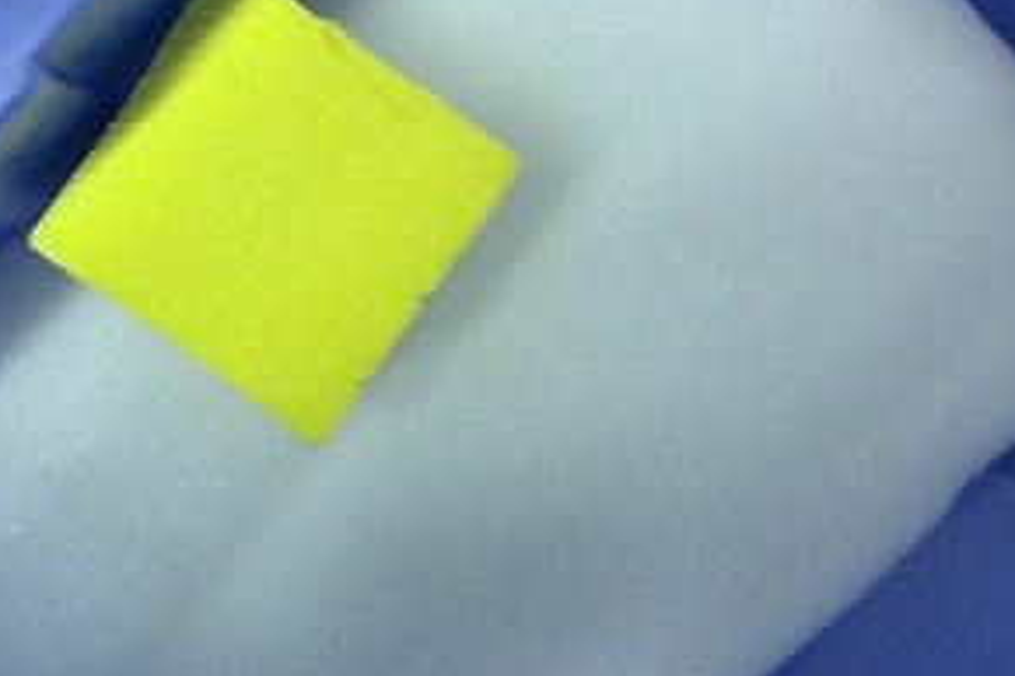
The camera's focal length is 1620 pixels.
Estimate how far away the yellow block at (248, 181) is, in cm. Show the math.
Actual span ≈ 5.5 cm
Opposite edges: (132, 100), (422, 302)
Apparent span = √((422 - 132)² + (302 - 100)²) = 353 px
Distance = focal length · actual span / apparent span = 1620 · 5.5 / 353 = 25.2 cm
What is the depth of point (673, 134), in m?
0.32
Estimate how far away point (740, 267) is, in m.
0.32
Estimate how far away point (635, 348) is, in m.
0.32
